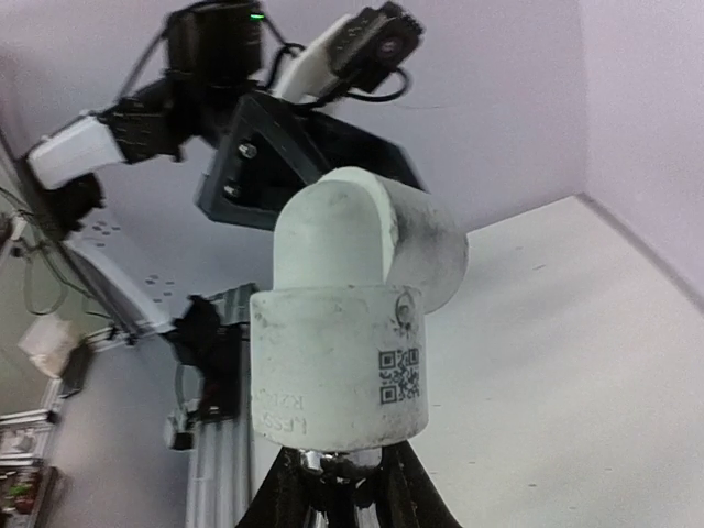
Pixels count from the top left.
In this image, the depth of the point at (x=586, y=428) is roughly 36.3 cm.
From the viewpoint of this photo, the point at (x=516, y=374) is 45.7 cm away.
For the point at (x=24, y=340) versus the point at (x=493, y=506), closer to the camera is the point at (x=493, y=506).
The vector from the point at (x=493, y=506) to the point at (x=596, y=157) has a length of 67.7 cm.
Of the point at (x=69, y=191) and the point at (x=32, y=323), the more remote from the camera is the point at (x=32, y=323).
